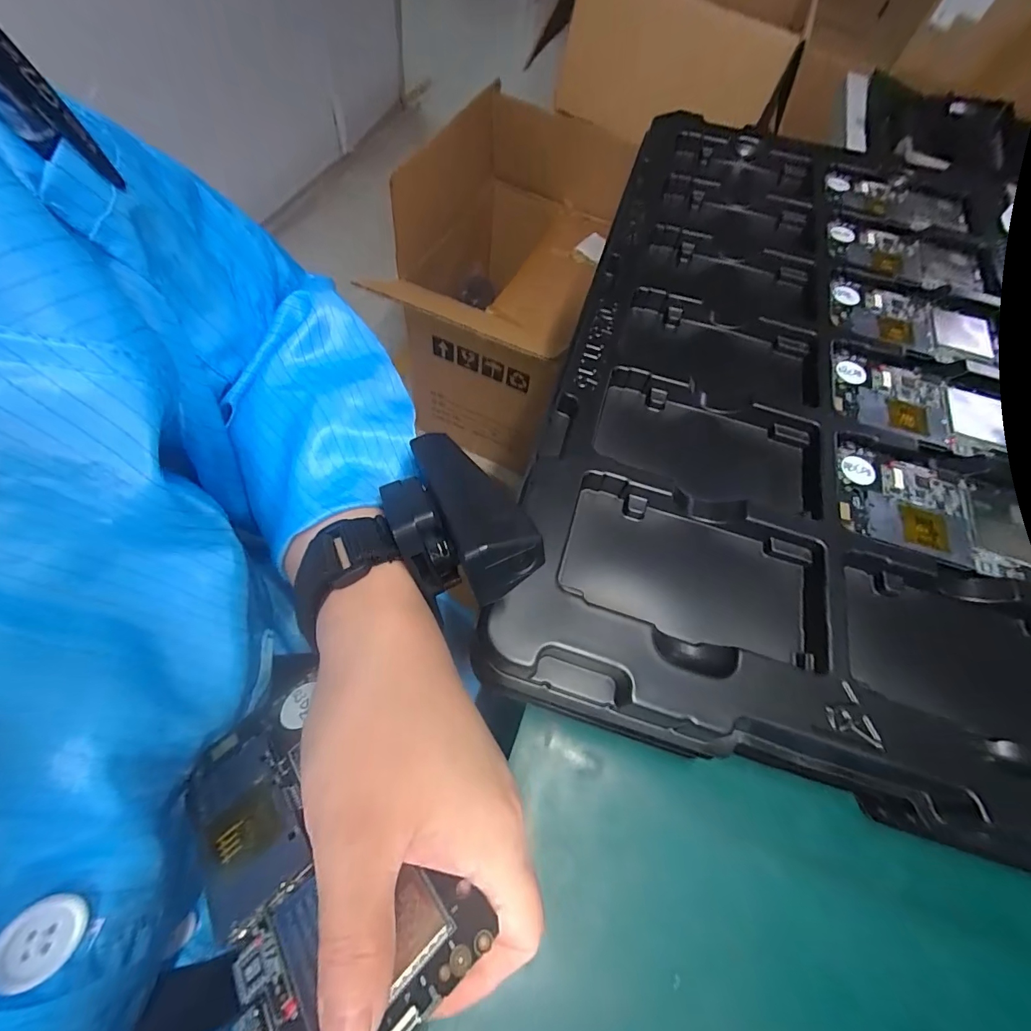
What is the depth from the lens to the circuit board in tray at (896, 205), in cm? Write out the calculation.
Edge pixels: (824, 179), (968, 224)
Real span across the line of sight ≈ 14.0 cm
Span in pixels = √((968 - 824)² + (224 - 179)²) = 151 px
Focal length ≈ 450 px
Depth = focal length · real span / span in pixels = 450 · 14.0 / 151 = 41.7 cm
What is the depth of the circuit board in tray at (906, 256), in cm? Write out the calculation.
Edge pixels: (827, 239), (983, 278)
Real span across the line of sight ≈ 13.6 cm
Span in pixels = √((983 - 827)² + (278 - 239)²) = 161 px
Depth = focal length · real span / span in pixels = 450 · 13.6 / 161 = 38.0 cm
